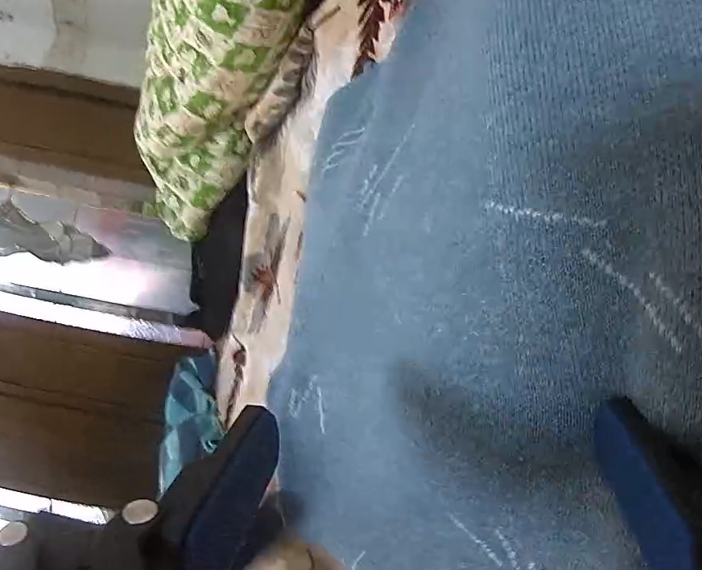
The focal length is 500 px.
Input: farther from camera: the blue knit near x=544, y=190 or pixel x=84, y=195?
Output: pixel x=84, y=195
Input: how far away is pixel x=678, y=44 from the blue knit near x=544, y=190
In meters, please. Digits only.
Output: 0.057
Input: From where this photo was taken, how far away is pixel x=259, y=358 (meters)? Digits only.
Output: 0.517
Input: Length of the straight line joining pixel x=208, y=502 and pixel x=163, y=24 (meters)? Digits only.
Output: 0.500
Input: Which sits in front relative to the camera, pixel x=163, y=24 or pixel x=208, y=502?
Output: pixel x=208, y=502
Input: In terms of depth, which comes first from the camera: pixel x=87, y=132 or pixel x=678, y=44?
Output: pixel x=678, y=44
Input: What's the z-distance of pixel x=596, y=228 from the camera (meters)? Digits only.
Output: 0.117
